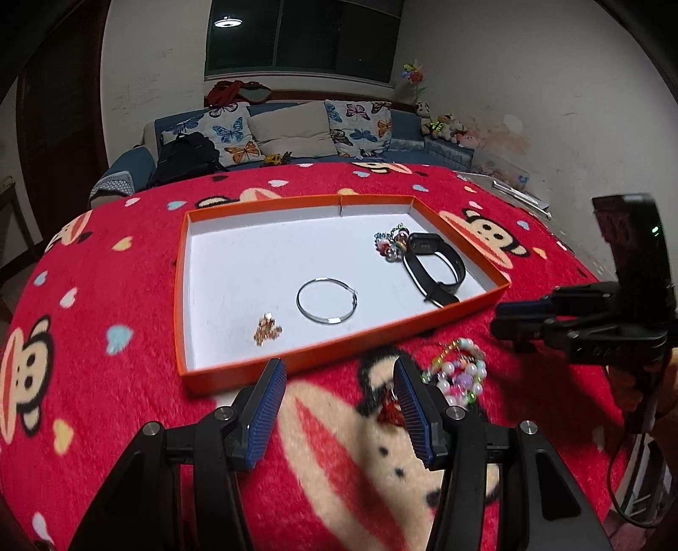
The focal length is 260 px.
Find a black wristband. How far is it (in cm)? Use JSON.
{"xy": [420, 243], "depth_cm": 27.3}
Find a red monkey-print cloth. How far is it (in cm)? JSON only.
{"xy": [333, 475], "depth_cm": 12.2}
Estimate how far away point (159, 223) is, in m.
0.27
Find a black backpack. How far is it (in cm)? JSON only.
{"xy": [191, 155], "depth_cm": 106.6}
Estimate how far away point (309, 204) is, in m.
0.29
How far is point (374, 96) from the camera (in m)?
2.20
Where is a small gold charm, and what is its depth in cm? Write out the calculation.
Pixel: (267, 329)
Opposite edges: (253, 338), (275, 322)
Apparent span = sqrt((275 - 253)^2 + (338 - 322)^2) = 27 px
Actual span: about 2.0 cm
Depth = focal length * actual span / apparent span = 260 * 2.0 / 27 = 19.3 cm
